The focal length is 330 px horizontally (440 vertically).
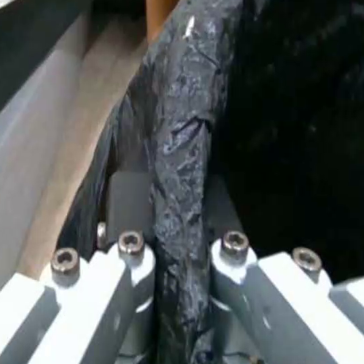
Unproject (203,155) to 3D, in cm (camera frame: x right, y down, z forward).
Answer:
(0.6, -0.6, 10.1)

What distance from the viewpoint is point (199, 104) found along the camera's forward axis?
0.339 ft

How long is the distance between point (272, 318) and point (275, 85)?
12.4 centimetres

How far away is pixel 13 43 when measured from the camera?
455mm

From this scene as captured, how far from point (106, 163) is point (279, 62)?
0.096m

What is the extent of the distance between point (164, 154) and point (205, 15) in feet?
0.132

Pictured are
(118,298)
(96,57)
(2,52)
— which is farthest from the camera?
(96,57)

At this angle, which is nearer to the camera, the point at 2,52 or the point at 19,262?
the point at 2,52

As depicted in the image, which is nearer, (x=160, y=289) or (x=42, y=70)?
(x=160, y=289)

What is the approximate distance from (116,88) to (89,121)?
5.13 inches

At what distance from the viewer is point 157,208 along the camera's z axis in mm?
98

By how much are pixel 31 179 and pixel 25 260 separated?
0.360 ft

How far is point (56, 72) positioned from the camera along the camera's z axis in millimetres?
658

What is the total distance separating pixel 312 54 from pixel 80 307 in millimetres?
157

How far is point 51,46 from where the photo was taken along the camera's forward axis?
0.586 meters

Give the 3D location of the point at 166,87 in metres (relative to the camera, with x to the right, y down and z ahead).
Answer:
(-0.005, -0.023, 0.108)

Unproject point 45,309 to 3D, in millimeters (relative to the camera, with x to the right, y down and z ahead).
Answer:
(-34, 24, 77)

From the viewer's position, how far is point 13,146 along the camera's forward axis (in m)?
0.476

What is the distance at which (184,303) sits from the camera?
89 millimetres

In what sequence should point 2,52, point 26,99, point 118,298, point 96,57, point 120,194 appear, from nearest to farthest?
point 118,298
point 120,194
point 2,52
point 26,99
point 96,57

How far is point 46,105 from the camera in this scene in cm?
60.6

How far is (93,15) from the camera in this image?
3.923 ft

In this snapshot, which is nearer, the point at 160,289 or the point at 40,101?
the point at 160,289
